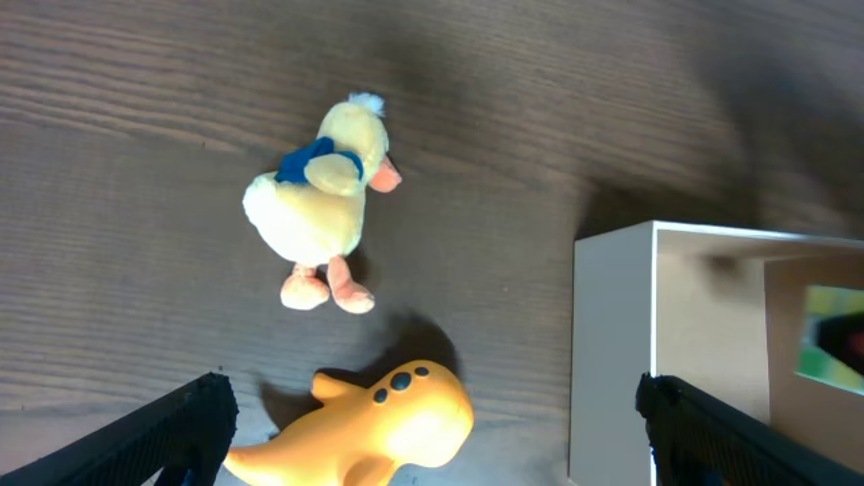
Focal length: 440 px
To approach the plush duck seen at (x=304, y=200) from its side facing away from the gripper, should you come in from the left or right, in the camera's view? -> left
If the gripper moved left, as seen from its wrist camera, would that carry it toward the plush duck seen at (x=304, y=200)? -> yes
